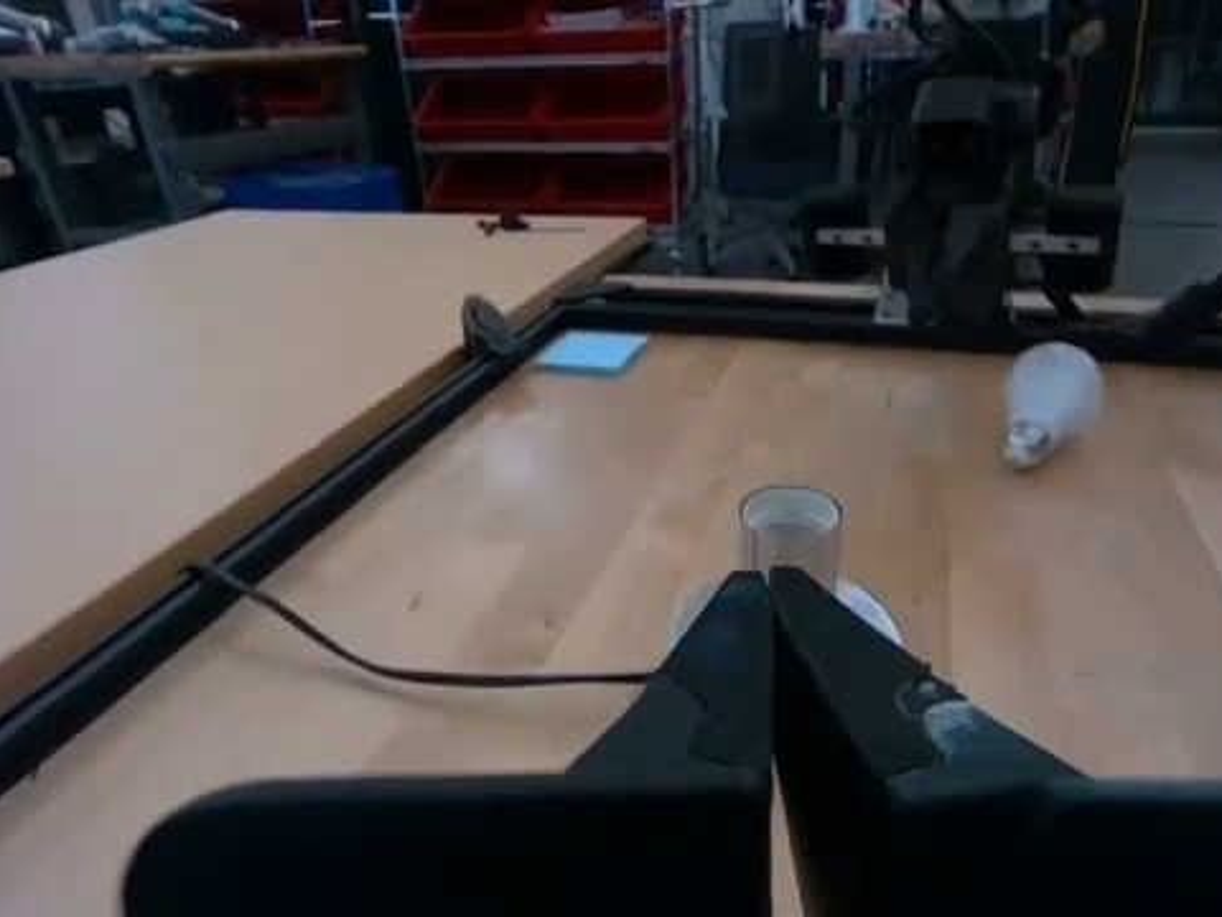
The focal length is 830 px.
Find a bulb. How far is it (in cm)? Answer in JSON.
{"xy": [1052, 393], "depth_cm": 49.4}
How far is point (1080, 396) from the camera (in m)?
0.498
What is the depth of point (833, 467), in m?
0.495
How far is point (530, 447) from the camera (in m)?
0.531
